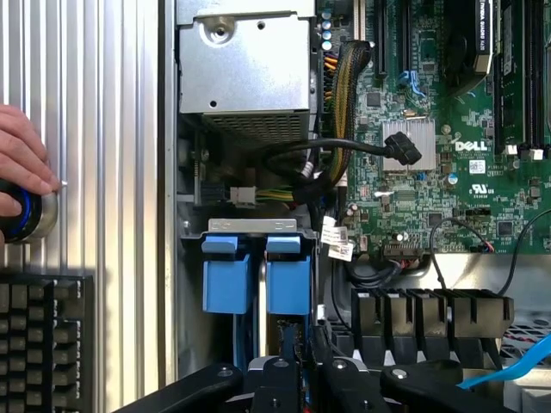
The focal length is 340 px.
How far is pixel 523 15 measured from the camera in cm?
27.8

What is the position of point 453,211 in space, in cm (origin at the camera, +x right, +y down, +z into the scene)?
(15.5, 0.1, 29.3)

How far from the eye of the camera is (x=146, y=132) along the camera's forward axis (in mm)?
342

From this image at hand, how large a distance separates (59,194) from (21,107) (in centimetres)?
10.3

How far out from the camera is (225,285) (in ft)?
0.558

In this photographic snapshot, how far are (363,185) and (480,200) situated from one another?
102 millimetres

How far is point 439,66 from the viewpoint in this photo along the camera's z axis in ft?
0.971

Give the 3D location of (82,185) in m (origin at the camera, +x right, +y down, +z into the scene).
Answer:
(-0.198, -0.026, 0.346)

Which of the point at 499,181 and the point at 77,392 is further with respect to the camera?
the point at 77,392

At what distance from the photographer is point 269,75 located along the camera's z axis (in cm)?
16.0

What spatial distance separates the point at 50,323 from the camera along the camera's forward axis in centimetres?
31.1

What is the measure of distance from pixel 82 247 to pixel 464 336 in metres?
0.348

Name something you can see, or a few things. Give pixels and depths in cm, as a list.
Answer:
- disk (288, 286): 16.8 cm

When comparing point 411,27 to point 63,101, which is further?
point 63,101

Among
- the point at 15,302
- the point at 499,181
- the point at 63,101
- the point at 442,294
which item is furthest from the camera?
the point at 63,101

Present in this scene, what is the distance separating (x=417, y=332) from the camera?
224 mm

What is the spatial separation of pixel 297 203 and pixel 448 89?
0.526ft

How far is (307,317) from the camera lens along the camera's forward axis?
170mm
